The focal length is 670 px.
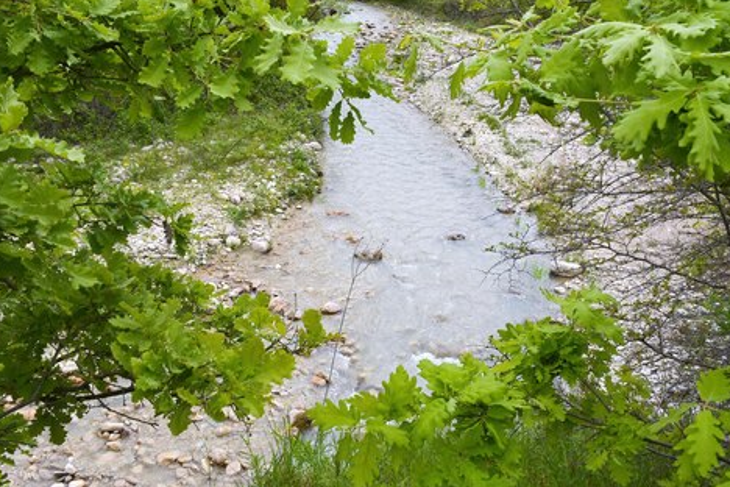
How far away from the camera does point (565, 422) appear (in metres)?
2.10

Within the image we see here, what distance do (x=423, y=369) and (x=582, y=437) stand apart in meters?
2.82

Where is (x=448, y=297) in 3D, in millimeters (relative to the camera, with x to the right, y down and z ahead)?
(913, 586, 7198)

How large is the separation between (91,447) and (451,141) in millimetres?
8204

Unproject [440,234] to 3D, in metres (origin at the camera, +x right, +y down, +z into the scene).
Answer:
(0.97, -0.11, 8.43)

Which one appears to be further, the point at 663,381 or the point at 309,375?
the point at 309,375

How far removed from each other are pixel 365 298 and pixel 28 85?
5443 millimetres

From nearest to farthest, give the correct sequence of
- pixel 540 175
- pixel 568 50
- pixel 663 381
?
pixel 568 50, pixel 663 381, pixel 540 175

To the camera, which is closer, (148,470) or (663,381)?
(663,381)

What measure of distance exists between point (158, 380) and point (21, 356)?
0.55 metres

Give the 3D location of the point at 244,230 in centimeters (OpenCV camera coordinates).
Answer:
(-151, -17, 847)

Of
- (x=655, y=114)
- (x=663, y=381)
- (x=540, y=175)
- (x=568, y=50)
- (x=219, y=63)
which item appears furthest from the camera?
(x=540, y=175)

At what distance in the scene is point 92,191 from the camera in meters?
2.19

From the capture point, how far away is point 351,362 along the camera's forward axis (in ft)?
20.6

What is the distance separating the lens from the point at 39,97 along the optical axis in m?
2.14

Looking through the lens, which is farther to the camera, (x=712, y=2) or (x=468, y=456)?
(x=468, y=456)

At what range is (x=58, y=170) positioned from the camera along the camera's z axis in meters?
2.17

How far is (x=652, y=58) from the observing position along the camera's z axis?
1149mm

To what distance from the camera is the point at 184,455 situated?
16.6ft

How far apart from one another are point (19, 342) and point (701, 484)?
10.1 feet

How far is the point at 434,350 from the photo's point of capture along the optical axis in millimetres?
6369

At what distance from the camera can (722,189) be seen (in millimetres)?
2266

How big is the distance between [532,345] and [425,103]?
1224 cm
